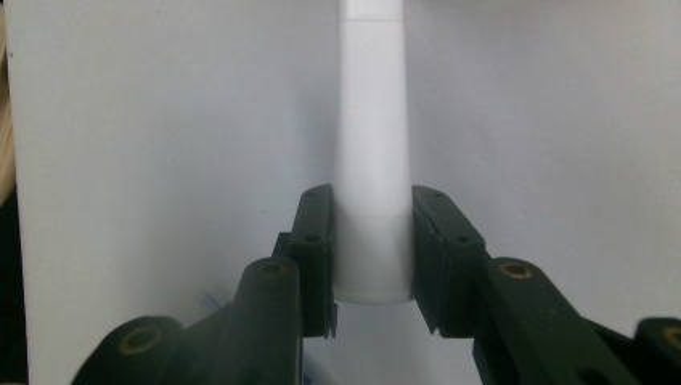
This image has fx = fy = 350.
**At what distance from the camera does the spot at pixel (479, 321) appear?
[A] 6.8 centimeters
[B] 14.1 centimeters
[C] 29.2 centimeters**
A

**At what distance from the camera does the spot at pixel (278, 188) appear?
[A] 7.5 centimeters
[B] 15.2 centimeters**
B

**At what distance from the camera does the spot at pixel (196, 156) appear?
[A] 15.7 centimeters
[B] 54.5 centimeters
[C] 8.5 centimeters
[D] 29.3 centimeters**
A

